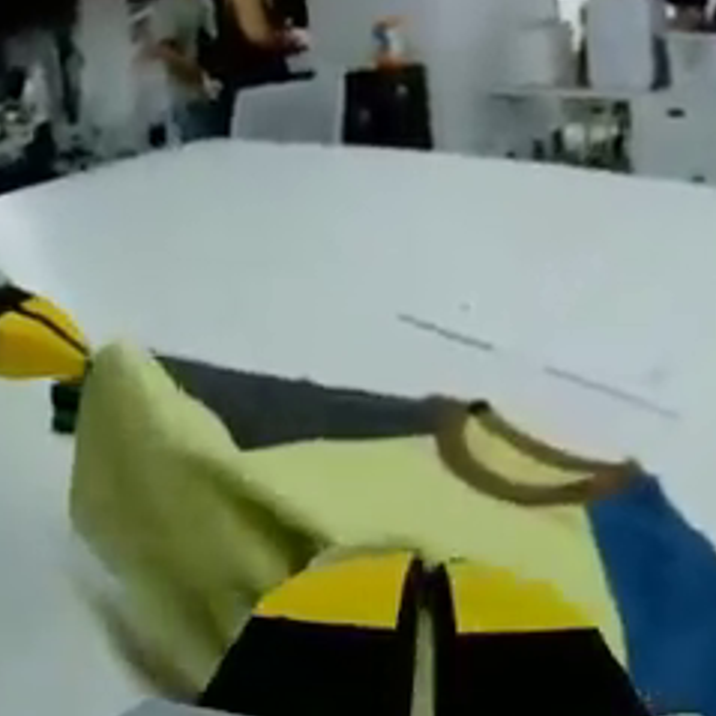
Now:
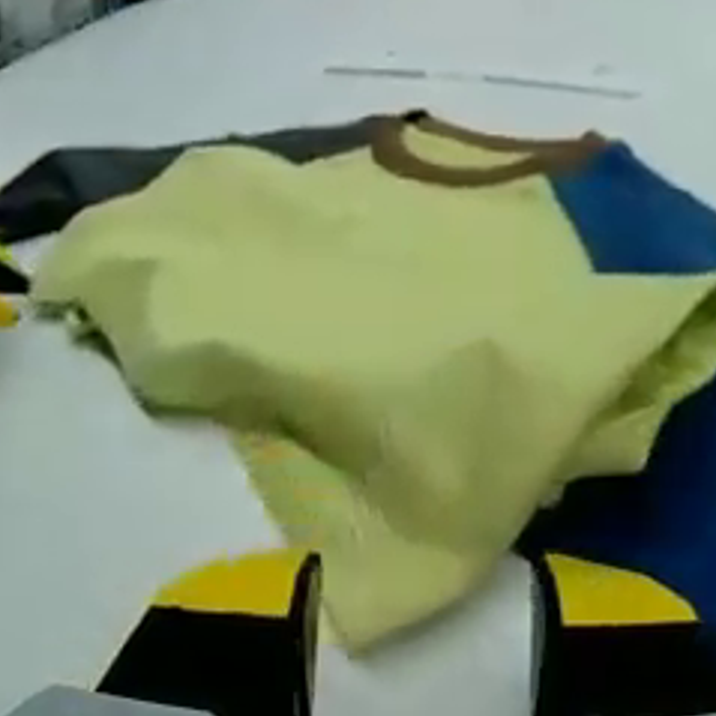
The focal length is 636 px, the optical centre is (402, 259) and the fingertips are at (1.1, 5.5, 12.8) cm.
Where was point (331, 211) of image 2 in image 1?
[392, 502]
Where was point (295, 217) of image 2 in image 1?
[360, 501]
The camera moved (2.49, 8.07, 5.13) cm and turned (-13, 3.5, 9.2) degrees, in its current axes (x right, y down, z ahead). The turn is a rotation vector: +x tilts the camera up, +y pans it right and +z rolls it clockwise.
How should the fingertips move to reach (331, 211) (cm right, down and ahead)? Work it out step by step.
Match in image 1: (392, 502)
Lens distortion: too large to triangulate
Estimated depth ≈ 29.1 cm
Right of the camera = (x − centre x) × depth ÷ focal length = (331 − 402) × 29.1 ÷ 636 = -3.2 cm
Down from the camera = (y − centre y) × depth ÷ focal length = (211 − 259) × 29.1 ÷ 636 = -2.2 cm
Offset = (right, down, depth) − fingertips = (-3.2, -2.2, 29.1) − (1.1, 5.5, 12.8) = (-4.3, -7.7, 16.3) cm
If I closed now, would that point be between the fingertips? no
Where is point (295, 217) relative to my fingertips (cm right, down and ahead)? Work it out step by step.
Match in image 1: (360, 501)
Lens distortion: too large to triangulate
Estimated depth ≈ 28.2 cm
Right of the camera = (x − centre x) × depth ÷ focal length = (295 − 402) × 28.2 ÷ 636 = -4.7 cm
Down from the camera = (y − centre y) × depth ÷ focal length = (217 − 259) × 28.2 ÷ 636 = -1.9 cm
Offset = (right, down, depth) − fingertips = (-4.7, -1.9, 28.2) − (1.1, 5.5, 12.8) = (-5.8, -7.4, 15.4) cm
If I closed now, would that point be between the fingertips? no
